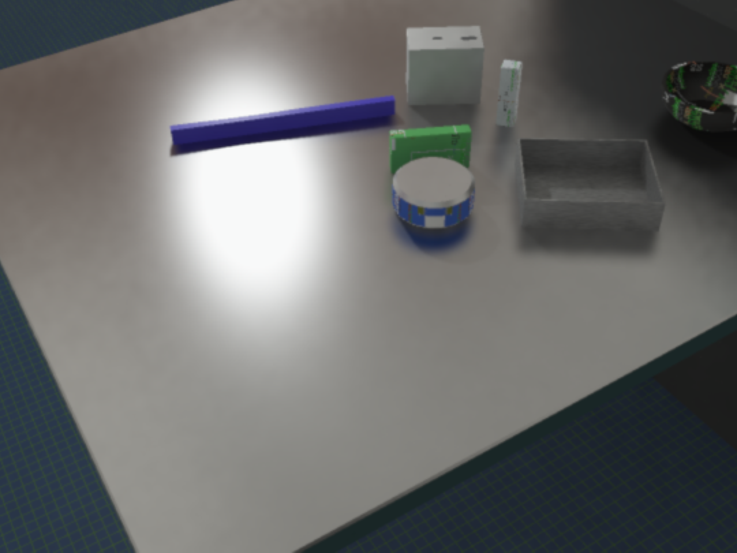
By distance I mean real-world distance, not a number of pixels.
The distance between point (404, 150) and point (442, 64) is 6 inches.
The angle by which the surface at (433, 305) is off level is 0°.
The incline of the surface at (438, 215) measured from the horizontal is 90°.
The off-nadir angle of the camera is 47°.
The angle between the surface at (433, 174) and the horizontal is 0°.
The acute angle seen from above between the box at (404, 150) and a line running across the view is 6°.
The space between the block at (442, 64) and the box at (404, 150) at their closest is 5 inches.
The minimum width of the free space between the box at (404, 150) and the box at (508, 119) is 3 inches.
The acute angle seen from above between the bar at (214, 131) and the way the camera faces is 78°.
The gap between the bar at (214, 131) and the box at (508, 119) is 5 inches.
